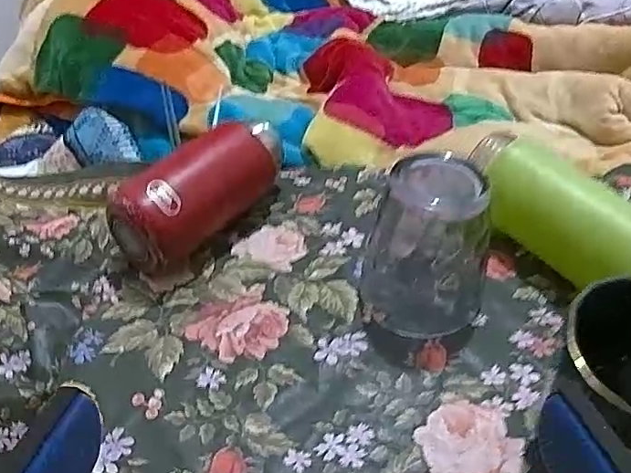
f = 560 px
breadth of the red bottle near x=169, y=208: 0.059 metres
the colourful patchwork quilt near x=179, y=39-the red bottle near x=169, y=208 closer to camera: the red bottle
camera depth of the dark cup near x=620, y=320: 0.225 metres
